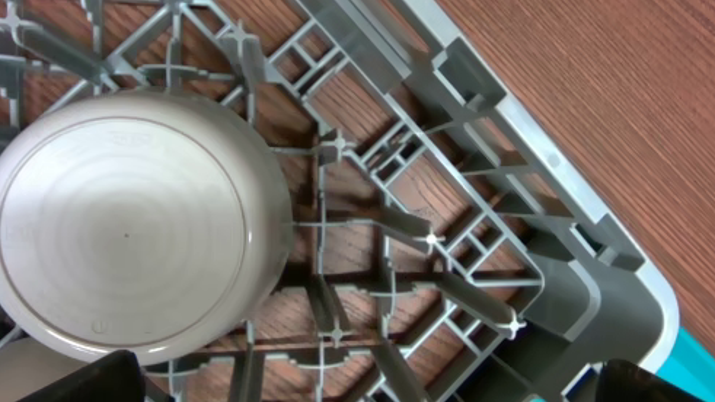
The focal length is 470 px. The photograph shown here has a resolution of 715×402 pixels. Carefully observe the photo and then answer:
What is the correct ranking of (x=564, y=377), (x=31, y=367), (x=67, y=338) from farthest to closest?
(x=564, y=377) > (x=31, y=367) > (x=67, y=338)

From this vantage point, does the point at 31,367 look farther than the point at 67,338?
Yes

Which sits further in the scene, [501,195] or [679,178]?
[679,178]

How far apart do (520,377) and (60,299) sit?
21.3 cm

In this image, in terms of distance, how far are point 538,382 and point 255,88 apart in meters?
0.209

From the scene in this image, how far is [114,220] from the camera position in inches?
6.52

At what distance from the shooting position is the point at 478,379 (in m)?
0.273

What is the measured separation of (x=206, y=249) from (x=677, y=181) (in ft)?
1.020

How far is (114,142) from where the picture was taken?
164 millimetres

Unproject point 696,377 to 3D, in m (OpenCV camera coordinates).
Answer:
(0.238, 0.124, 0.319)

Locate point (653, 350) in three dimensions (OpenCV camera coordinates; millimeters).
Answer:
(129, 65, 200)

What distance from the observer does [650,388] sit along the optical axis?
0.253 ft

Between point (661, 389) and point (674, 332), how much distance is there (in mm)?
157

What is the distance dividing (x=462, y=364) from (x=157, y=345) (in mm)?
179

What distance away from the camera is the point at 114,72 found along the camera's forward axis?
0.768 feet

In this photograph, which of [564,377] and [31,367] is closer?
[31,367]

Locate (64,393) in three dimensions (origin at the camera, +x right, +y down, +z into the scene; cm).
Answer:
(-4.5, 3.0, 7.4)

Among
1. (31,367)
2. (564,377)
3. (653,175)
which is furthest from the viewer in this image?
(653,175)

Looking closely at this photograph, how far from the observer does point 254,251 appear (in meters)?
0.177

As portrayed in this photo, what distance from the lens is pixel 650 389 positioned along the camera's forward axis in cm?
7.7

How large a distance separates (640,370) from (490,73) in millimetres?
126

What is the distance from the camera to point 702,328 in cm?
32.4

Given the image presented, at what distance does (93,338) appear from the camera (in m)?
0.166
